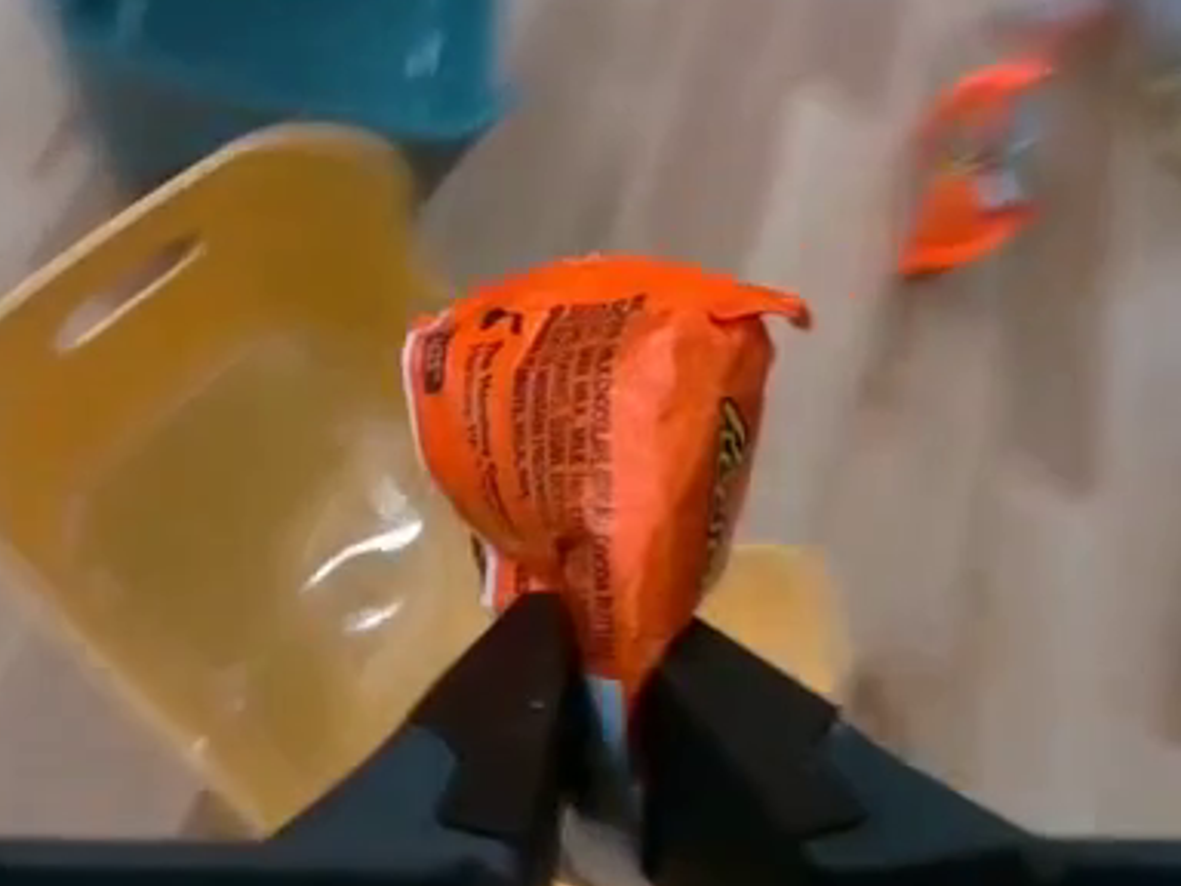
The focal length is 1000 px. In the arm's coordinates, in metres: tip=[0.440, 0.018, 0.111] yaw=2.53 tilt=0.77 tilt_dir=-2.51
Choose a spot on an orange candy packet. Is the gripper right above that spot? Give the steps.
Orange candy packet: at (595, 456)
Spot straight below the gripper: (602, 640)
Offset right in the image ≈ -0.010 m
Offset up in the image ≈ 0.011 m
Image right, in the arm's axes = (cos(yaw), sin(yaw)) = (cos(2.53), sin(2.53)) = (-0.819, 0.574)
Image up, in the arm's axes = (-sin(yaw), cos(yaw)) = (-0.574, -0.819)
Move = offset right × image right + offset up × image up = -0.010 × (-0.819, 0.574) + 0.011 × (-0.574, -0.819) = (0.002, -0.015) m
New position = tip + move = (0.440, 0.018) + (0.002, -0.015) = (0.442, 0.003) m
Length of the move = √(0.002² + (-0.015)²) = 0.015 m
Lined up (within 0.02 m)? 0.015 < 0.02, so yes
